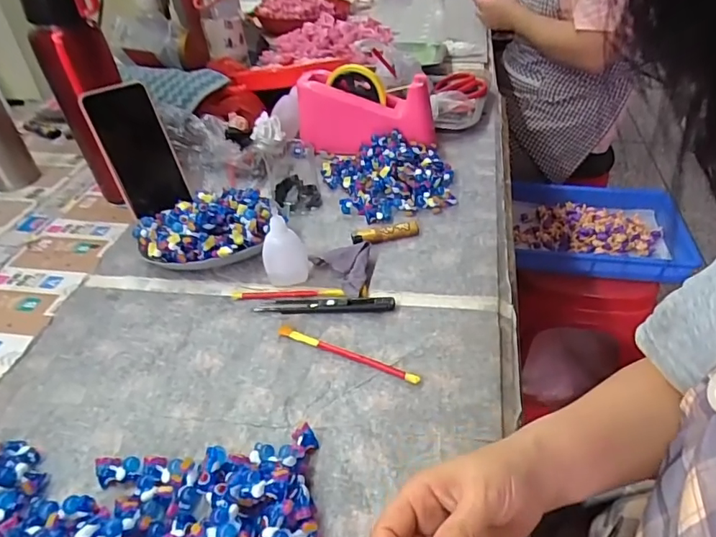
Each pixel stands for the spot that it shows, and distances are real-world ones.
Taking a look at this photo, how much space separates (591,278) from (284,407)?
0.721m

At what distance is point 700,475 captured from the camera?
237 mm

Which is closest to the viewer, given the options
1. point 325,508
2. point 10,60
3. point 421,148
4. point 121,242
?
point 325,508

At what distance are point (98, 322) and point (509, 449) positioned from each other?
428 millimetres

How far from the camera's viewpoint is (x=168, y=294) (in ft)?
1.832

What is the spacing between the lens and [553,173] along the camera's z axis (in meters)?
1.189

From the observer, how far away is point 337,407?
423mm

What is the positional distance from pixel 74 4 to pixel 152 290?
0.340 m

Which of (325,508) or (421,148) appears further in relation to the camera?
(421,148)

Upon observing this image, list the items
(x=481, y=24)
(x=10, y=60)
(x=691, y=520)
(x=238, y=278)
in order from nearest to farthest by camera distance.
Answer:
1. (x=691, y=520)
2. (x=238, y=278)
3. (x=10, y=60)
4. (x=481, y=24)

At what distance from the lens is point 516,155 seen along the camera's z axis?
115.4cm

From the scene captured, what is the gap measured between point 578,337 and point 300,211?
776 mm

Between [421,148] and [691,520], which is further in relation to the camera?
[421,148]

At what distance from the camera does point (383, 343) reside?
0.472 m

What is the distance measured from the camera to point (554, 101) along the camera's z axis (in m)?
1.114

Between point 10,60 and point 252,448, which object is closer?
point 252,448

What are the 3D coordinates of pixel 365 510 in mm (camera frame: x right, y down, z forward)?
(6, 173, 355)

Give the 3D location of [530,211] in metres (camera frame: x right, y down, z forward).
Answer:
(0.381, -0.126, 1.070)

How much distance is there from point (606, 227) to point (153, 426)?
918mm

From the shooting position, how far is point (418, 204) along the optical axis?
2.074ft

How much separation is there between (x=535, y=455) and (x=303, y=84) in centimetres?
61.1

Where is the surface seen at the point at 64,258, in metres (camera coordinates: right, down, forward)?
(-0.357, -0.013, 0.629)

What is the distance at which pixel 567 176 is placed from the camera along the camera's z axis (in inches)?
47.34
